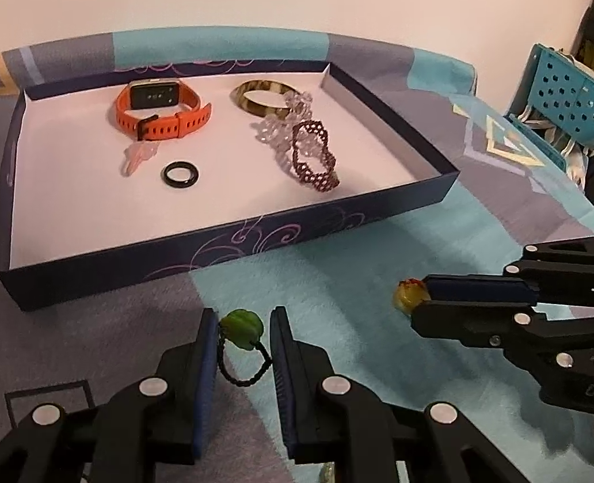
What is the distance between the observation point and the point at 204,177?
0.711 feet

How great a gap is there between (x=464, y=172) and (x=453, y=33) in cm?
36.5

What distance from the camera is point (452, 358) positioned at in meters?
0.176

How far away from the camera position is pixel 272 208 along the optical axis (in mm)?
214

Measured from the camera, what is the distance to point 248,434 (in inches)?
5.02

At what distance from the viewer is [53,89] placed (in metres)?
0.211

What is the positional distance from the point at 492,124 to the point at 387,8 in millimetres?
223

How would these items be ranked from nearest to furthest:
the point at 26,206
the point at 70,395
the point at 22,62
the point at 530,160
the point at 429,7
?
the point at 70,395
the point at 26,206
the point at 22,62
the point at 530,160
the point at 429,7

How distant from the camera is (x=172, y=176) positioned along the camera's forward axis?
0.210 m

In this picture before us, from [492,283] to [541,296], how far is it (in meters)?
0.036

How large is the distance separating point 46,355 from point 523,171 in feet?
1.585

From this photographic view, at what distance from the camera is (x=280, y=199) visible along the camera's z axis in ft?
0.727

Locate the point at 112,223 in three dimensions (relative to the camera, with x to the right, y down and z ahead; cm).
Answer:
(-10.0, -1.0, 17.5)

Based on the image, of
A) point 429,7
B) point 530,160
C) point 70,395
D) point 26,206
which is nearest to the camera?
point 70,395

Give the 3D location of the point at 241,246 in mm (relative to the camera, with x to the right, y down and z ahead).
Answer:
(-28, 3, 175)

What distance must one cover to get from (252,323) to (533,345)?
0.357 ft

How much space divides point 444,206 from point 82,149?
276mm

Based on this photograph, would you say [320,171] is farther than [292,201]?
Yes

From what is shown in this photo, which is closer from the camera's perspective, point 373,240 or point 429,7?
point 373,240

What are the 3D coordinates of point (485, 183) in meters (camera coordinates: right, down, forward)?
(0.191, -0.055, 0.317)

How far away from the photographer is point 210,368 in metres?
0.091

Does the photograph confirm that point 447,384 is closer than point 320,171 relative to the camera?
Yes

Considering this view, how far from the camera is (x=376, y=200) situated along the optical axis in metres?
0.208
